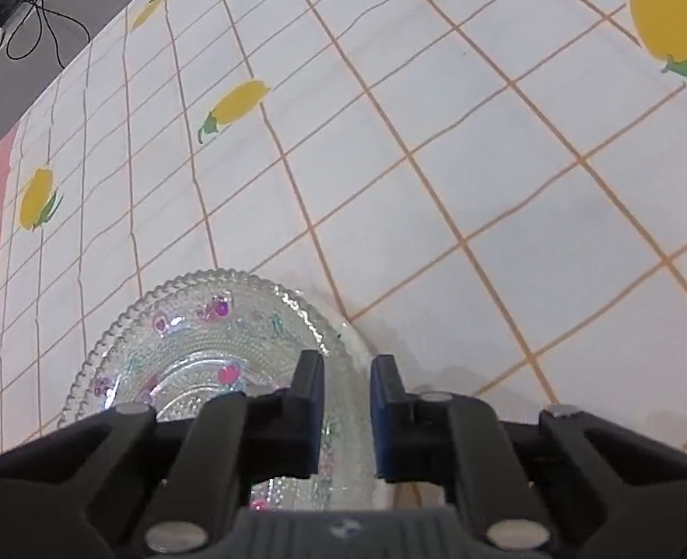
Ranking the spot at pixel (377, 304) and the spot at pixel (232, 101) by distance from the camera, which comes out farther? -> The spot at pixel (232, 101)
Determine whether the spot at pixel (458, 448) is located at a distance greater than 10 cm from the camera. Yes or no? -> No
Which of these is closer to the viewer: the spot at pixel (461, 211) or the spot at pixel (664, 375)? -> The spot at pixel (664, 375)
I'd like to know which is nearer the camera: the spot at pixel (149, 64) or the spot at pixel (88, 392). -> The spot at pixel (88, 392)
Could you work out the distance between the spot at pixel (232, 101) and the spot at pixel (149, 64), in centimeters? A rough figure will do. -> 13 cm
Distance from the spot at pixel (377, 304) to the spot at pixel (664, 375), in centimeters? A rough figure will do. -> 10 cm
